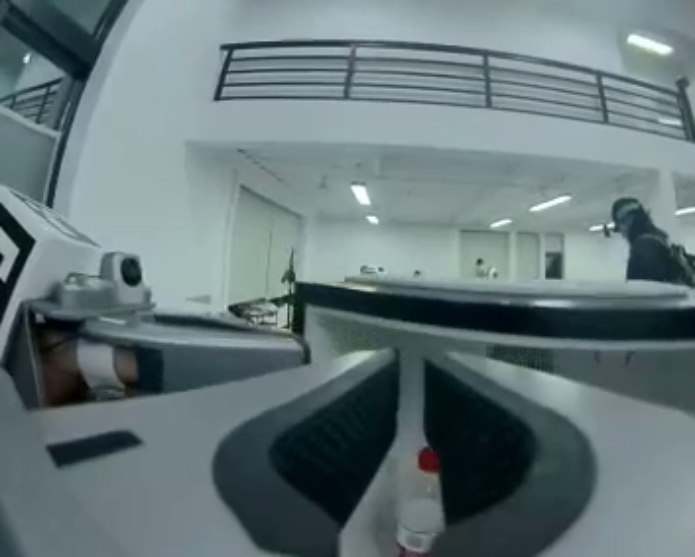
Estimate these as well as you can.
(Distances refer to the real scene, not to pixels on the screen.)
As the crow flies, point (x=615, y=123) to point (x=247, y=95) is 451 centimetres.
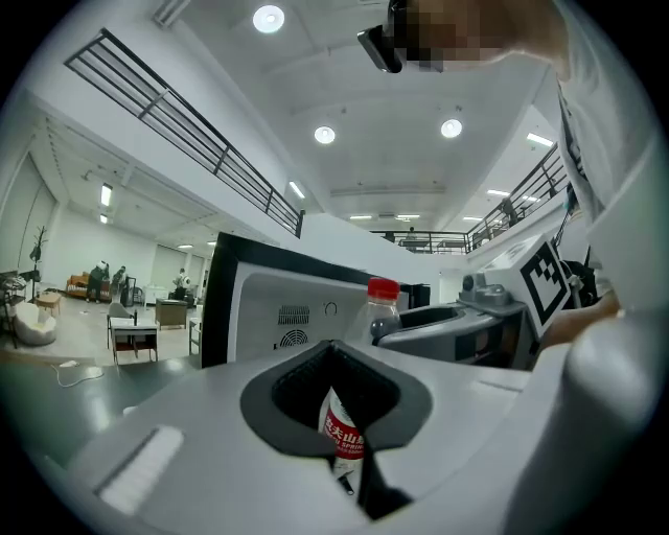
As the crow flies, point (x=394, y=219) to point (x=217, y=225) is 810 centimetres.
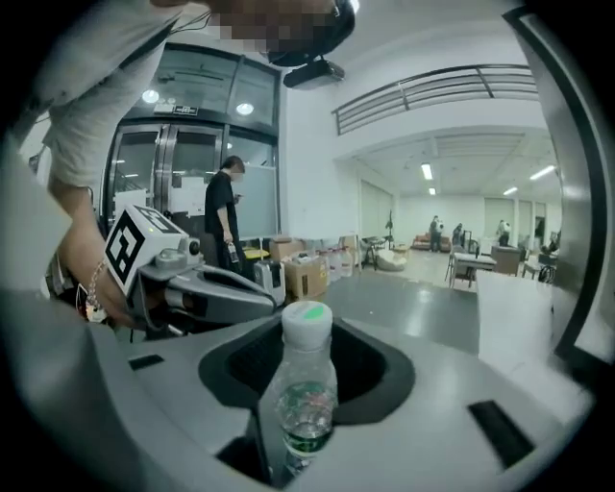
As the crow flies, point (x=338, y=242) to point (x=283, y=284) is 148 centimetres.
